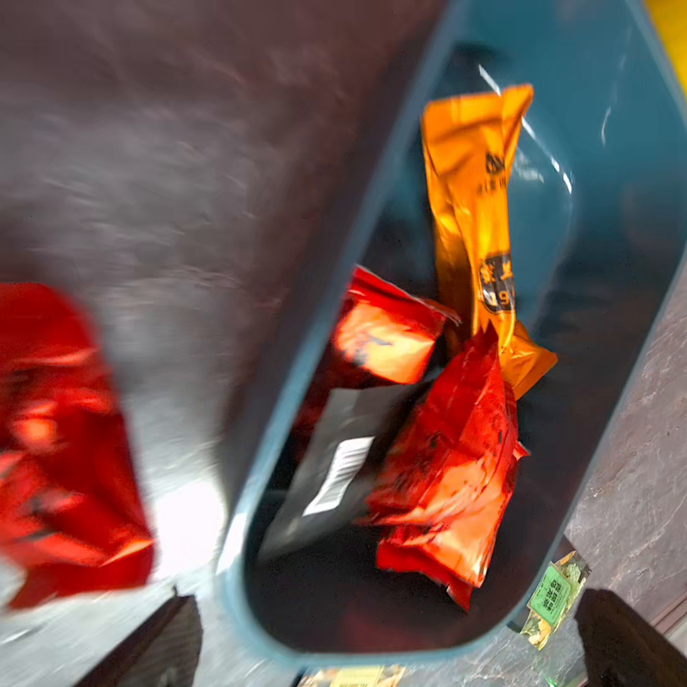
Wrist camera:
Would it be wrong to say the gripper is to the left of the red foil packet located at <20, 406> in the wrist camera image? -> yes
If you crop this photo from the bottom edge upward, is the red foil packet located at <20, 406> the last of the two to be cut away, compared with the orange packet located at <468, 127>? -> no
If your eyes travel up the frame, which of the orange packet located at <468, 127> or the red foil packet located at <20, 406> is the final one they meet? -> the orange packet
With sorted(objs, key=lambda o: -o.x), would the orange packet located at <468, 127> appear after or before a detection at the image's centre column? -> before
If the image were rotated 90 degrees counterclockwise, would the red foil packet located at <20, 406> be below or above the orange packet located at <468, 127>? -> below
